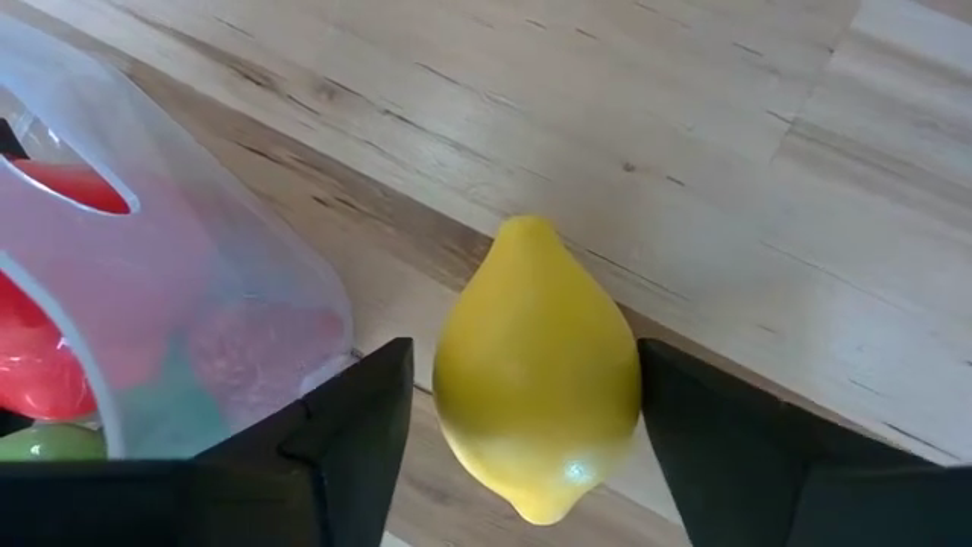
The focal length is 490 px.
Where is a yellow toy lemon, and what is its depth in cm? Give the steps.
Pixel: (538, 373)
Edges: (461, 295), (617, 463)
Size in pixels = sqrt((617 - 461)^2 + (463 - 295)^2) = 229 px
Actual size: about 4.5 cm
Distance from the camera = focal length * actual size / size in pixels = 490 * 4.5 / 229 = 9.6 cm
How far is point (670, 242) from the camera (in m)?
0.120
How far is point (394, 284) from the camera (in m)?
0.134
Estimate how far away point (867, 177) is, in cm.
11.1
